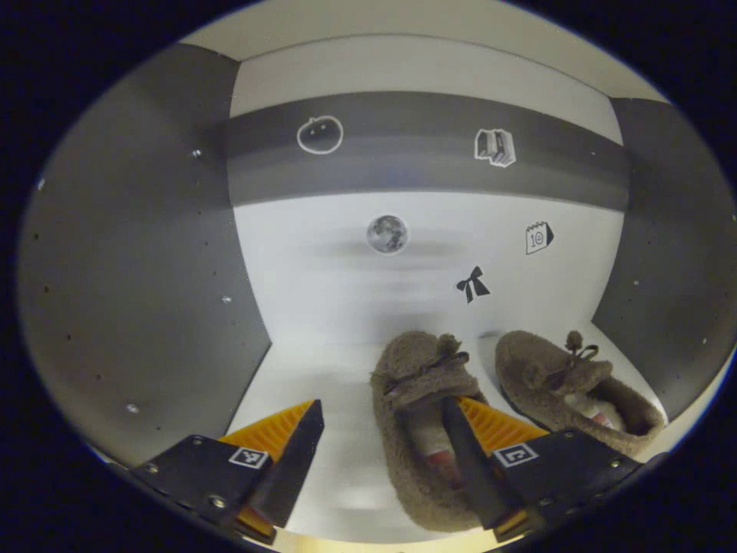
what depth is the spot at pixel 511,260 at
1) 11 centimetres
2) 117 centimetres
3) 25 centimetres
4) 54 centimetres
3
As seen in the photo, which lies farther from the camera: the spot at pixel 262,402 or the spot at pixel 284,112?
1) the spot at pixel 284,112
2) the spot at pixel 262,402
2
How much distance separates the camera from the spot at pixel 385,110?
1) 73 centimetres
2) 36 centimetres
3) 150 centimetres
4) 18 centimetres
4
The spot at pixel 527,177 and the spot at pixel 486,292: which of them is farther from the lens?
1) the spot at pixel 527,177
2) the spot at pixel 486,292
2
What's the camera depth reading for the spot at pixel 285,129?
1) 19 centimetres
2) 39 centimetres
1
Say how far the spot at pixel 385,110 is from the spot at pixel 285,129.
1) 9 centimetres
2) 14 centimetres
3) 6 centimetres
1
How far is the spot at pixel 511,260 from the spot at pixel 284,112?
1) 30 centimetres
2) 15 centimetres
1
